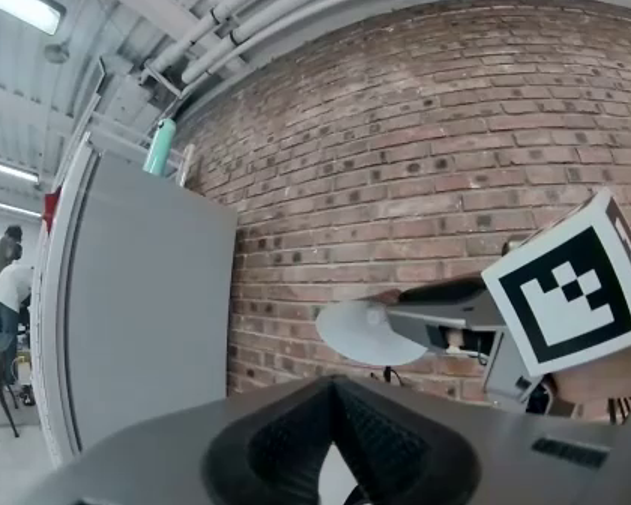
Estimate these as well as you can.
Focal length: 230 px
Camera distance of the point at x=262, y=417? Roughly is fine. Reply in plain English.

The point at x=262, y=417 has a depth from the camera of 0.06m.

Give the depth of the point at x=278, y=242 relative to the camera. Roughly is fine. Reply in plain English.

Looking through the camera, the point at x=278, y=242 is about 0.79m away.

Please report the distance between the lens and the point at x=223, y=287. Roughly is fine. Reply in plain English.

From the viewpoint of this photo, the point at x=223, y=287 is 0.74m away.

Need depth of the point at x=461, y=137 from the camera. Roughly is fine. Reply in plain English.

The range from the camera to the point at x=461, y=137 is 0.54m.

